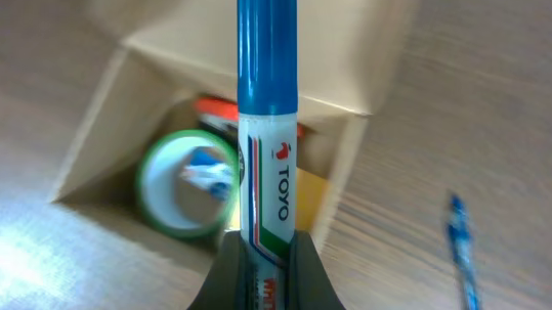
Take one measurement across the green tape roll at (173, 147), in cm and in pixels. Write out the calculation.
Real size: about 9.0 cm
Edges: (187, 130), (187, 238)
Size in the image = 238 - 130 = 108 px
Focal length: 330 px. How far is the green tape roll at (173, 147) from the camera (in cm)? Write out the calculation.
Distance from the camera = focal length * real size / size in the image = 330 * 9.0 / 108 = 27.5 cm
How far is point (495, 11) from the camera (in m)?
0.313
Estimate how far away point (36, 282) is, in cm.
33.9
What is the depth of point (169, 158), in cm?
30.5
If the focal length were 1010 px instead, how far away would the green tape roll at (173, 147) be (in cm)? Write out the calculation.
Distance from the camera = focal length * real size / size in the image = 1010 * 9.0 / 108 = 84.2 cm
